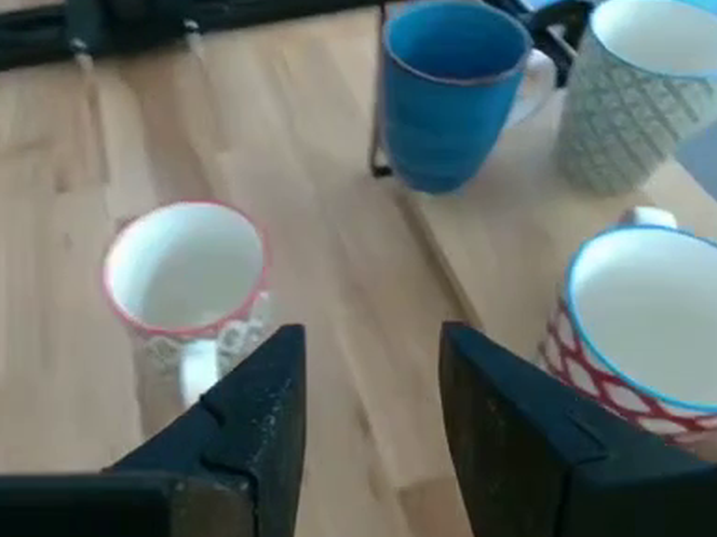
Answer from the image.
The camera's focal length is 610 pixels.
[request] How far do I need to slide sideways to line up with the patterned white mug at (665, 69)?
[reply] 0.204 m right
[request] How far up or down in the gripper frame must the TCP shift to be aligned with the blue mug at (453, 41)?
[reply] 0.042 m up
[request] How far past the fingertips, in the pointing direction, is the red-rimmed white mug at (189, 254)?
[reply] 0.224 m
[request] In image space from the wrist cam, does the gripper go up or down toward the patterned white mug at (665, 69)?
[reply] Up
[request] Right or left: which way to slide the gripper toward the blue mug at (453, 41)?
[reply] Right
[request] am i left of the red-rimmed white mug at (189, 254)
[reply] No
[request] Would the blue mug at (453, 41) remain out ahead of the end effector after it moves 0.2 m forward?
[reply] Yes
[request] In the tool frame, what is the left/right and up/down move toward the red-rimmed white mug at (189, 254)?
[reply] 0.084 m left / 0.070 m down
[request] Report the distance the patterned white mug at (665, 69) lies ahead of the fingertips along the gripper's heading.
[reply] 0.290 m
